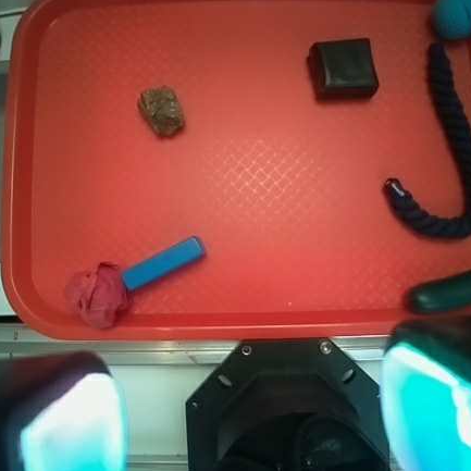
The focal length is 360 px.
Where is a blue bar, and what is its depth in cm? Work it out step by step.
Location: (163, 264)
Endpoints: (124, 283), (201, 244)
Size in the image = √((201 - 124)² + (283 - 244)²) = 86 px
True size ≈ 6.6 cm
Distance = focal length · true size / size in the image = 360 · 6.6 / 86 = 27.6 cm
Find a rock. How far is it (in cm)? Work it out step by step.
Location: (161, 110)
Endpoints: (151, 90), (174, 134)
Size in the image = √((174 - 151)² + (134 - 90)²) = 50 px
True size ≈ 3.8 cm
Distance = focal length · true size / size in the image = 360 · 3.8 / 50 = 27.4 cm
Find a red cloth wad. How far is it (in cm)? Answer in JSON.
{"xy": [96, 293], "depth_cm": 26.1}
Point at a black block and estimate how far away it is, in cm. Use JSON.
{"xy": [342, 67], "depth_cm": 28.0}
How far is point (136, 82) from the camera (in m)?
0.297
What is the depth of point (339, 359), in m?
0.280
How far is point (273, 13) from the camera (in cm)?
30.4
